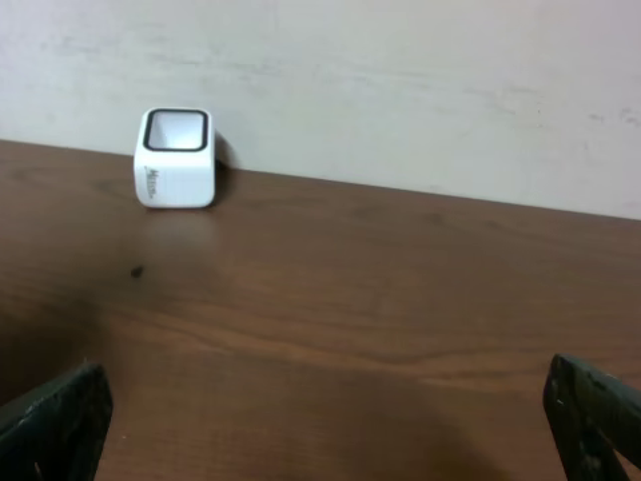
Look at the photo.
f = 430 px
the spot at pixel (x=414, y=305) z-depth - 394 millimetres
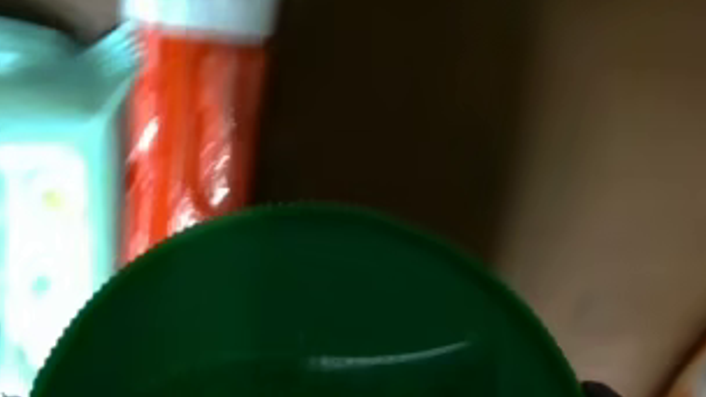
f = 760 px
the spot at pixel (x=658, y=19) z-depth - 153 millimetres
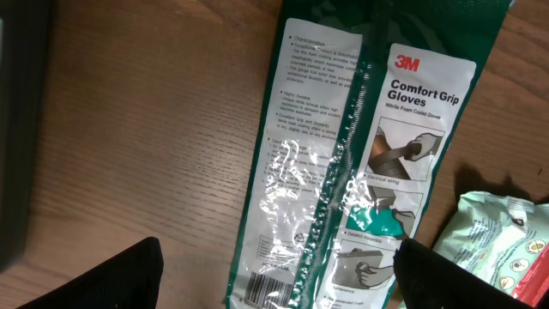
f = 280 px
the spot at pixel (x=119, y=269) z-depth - 73 millimetres
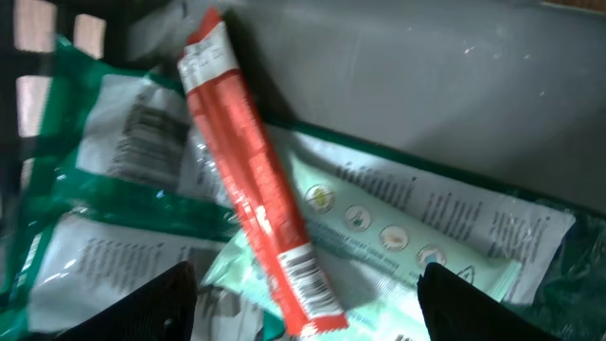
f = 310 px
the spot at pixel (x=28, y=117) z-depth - 128 millimetres
